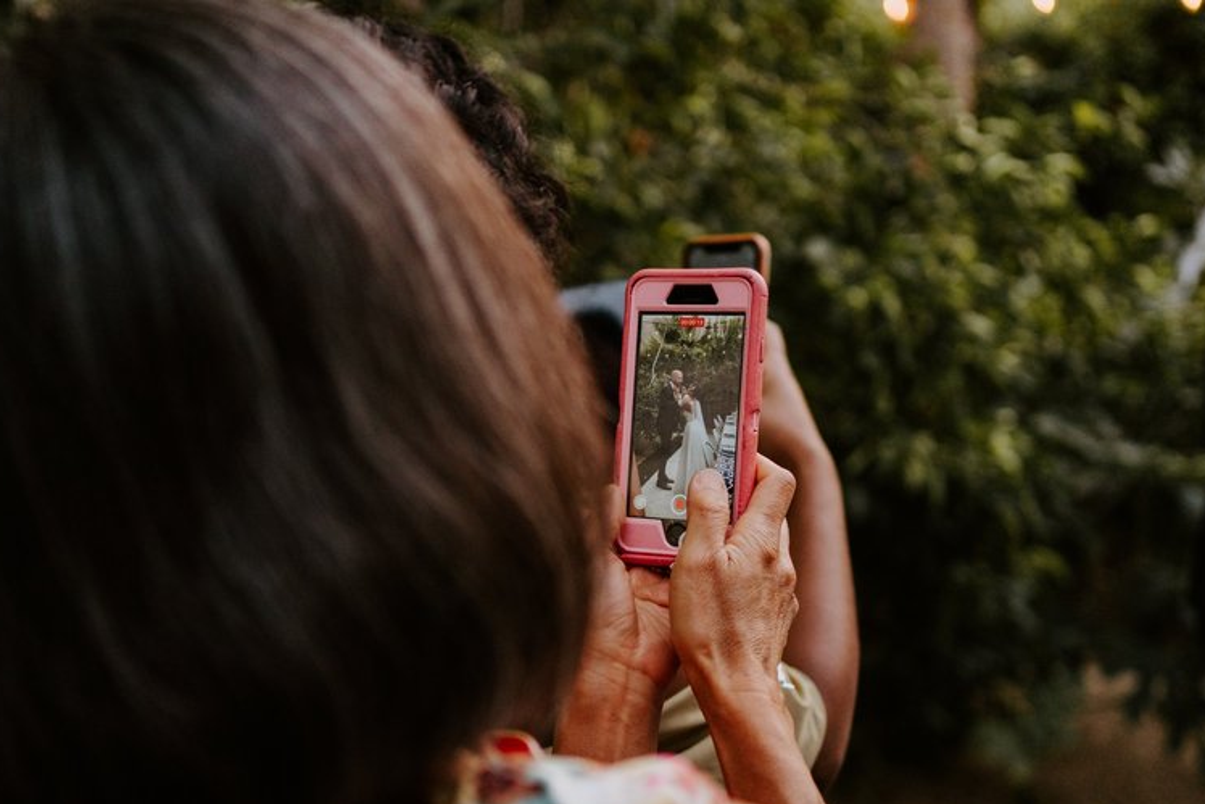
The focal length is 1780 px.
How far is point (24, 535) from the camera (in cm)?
60.8
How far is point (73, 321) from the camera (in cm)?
59.6
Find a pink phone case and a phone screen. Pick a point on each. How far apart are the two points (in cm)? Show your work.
Pink phone case: at (654, 302), depth: about 88.7 cm
Phone screen: at (683, 406), depth: about 87.5 cm
Gap across the image: about 5.5 cm
Depth gap = 88.7 - 87.5 = 1.2 cm
Distance = sqrt(gap across the image^2 + depth gap^2) = sqrt(5.5^2 + 1.2^2) = 5.6 cm
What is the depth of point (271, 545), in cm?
59.4
